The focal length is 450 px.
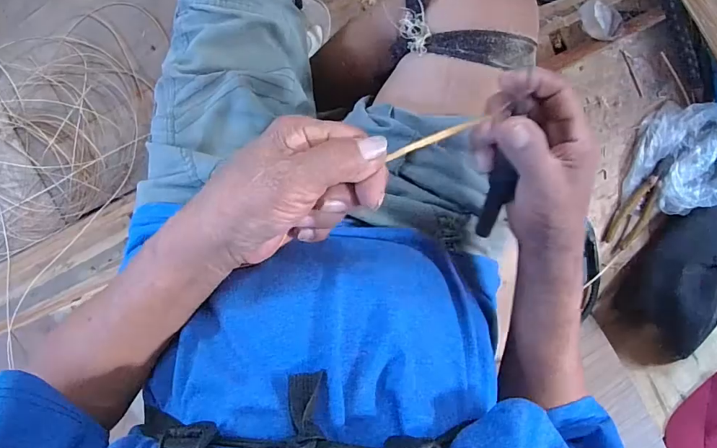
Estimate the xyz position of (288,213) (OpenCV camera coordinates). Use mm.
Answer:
(-36, -5, 227)

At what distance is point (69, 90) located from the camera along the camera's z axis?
2.090 feet

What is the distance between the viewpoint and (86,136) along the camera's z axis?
0.67 metres

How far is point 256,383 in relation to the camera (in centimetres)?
23.7

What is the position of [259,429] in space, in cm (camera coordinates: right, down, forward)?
(-5.1, 11.7, 22.7)

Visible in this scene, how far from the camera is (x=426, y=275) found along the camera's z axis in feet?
1.04

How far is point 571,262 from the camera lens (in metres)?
0.28

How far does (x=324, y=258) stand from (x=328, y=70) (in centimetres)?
25.9

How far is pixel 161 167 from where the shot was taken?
1.236 feet

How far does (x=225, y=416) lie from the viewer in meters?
0.23

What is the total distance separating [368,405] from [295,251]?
0.11 meters

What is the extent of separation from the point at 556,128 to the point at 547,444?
207 millimetres

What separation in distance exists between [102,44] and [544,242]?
73.0 centimetres

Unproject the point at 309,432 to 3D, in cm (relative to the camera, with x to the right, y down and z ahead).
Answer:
(-2.3, 11.5, 22.4)

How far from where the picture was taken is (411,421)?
238 millimetres

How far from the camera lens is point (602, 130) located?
49.8cm

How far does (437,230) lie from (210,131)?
0.21 m
